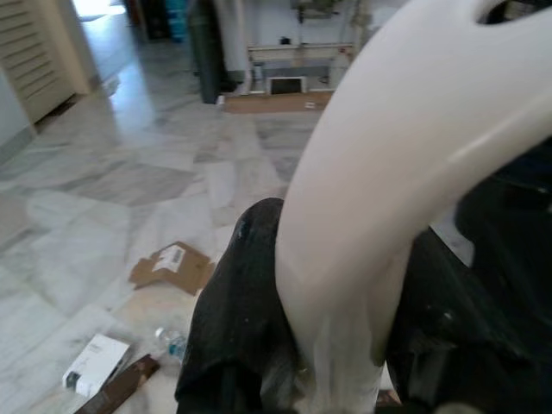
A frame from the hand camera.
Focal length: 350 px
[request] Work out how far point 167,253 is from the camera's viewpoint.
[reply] Somewhere near 41 in.
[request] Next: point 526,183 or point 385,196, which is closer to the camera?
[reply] That would be point 385,196.
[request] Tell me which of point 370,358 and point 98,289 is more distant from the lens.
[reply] Point 98,289, by depth.
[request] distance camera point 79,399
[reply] 31 in.
